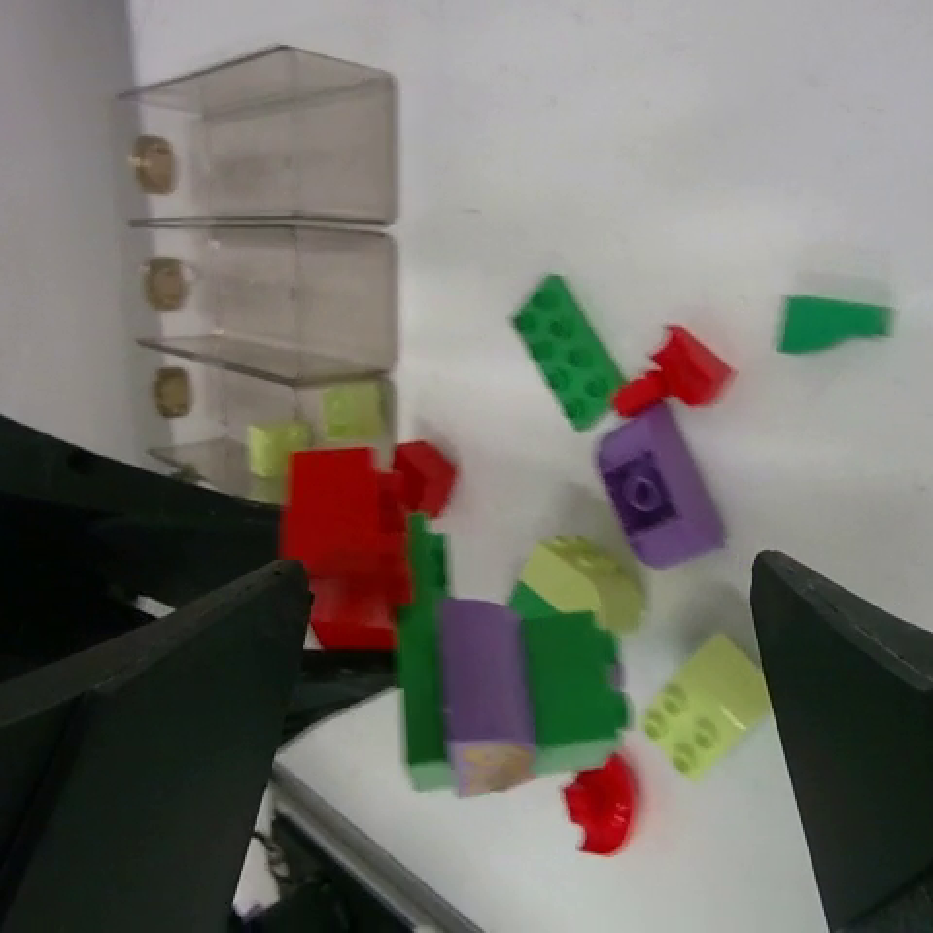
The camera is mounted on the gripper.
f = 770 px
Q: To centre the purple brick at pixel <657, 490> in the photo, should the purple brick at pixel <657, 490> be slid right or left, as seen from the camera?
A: left
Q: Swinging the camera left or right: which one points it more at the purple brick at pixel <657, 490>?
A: right
